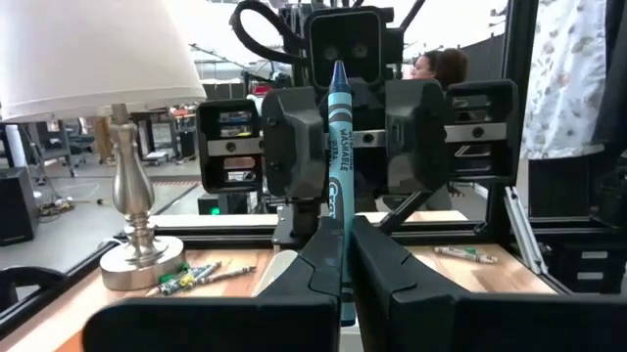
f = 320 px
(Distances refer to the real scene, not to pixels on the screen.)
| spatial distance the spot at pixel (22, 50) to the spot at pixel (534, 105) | 263 centimeters |
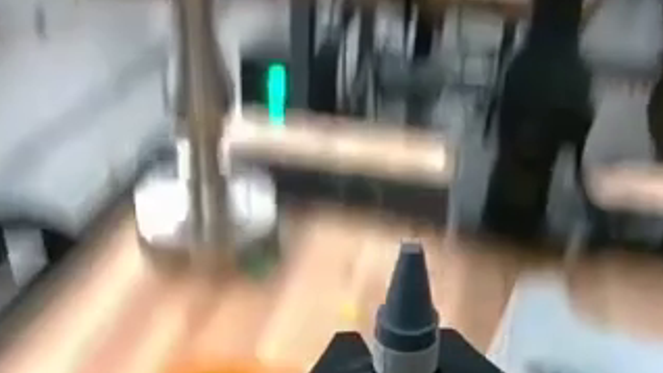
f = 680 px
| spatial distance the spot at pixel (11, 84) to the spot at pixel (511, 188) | 327 centimeters |
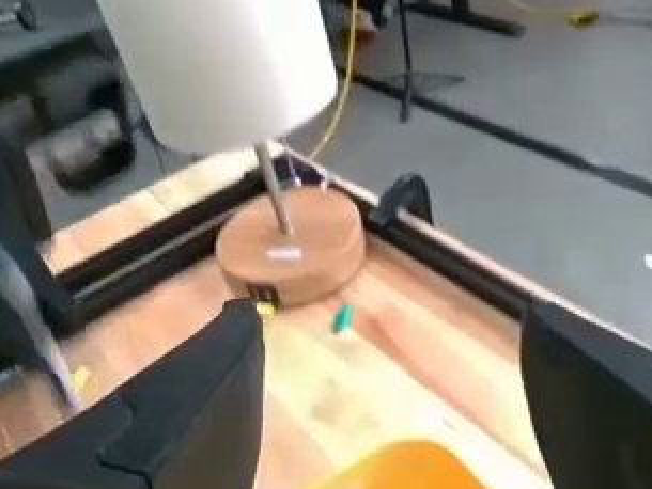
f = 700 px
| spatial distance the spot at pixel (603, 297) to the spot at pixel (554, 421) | 176 centimeters |
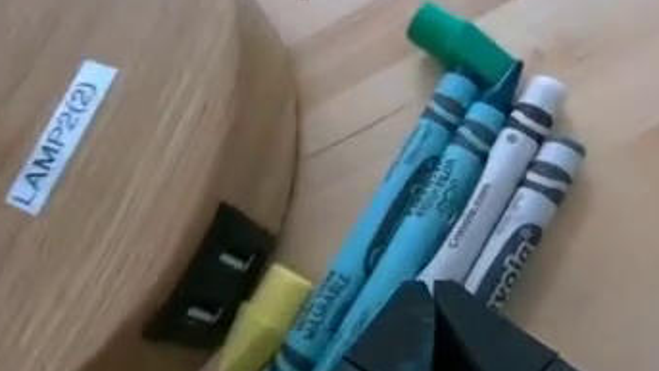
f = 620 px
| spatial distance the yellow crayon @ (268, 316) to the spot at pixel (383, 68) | 6 centimeters |
